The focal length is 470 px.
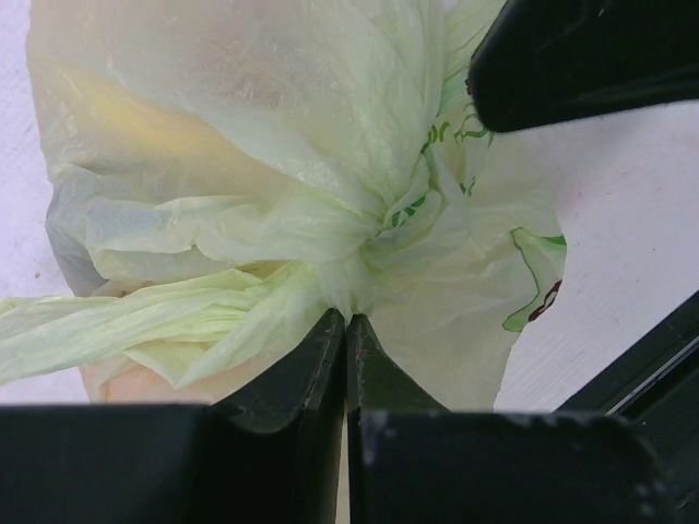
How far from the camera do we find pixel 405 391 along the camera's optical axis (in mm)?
85

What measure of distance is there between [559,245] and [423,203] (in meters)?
0.066

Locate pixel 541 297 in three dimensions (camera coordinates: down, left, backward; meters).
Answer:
(0.013, -0.069, -0.166)

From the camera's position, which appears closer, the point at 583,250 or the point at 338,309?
the point at 338,309

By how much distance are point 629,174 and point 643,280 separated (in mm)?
61

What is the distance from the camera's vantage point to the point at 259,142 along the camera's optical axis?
0.428 ft

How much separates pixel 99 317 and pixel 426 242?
0.366ft

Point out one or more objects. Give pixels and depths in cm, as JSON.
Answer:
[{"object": "loop handle", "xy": [45, 333], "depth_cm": 16.2}, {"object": "fake fruits", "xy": [149, 126], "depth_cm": 16.0}]

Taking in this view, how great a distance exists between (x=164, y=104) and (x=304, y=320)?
0.257 feet

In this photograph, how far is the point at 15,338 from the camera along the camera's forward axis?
0.540 ft

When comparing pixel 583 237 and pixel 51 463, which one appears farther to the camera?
pixel 583 237

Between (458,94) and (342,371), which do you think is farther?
(458,94)

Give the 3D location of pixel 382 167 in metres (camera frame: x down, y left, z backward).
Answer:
(-0.026, -0.009, -0.131)

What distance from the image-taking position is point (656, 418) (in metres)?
0.272

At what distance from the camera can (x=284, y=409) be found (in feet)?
0.249

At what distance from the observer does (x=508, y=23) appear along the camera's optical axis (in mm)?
68

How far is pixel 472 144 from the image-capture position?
161 mm

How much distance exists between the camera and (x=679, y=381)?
0.270 metres
